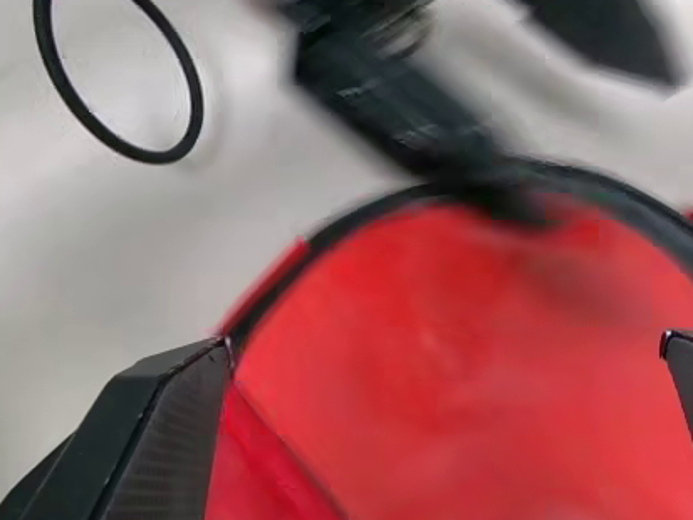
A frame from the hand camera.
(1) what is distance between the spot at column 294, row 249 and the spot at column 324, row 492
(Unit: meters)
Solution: 0.087 meters
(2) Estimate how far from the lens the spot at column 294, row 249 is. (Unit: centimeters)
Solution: 24.1 centimeters
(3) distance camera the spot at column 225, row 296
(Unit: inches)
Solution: 9.6 inches
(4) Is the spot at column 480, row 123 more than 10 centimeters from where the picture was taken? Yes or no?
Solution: Yes
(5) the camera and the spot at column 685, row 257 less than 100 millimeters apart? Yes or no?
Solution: No
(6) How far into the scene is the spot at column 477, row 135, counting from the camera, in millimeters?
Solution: 156 millimeters
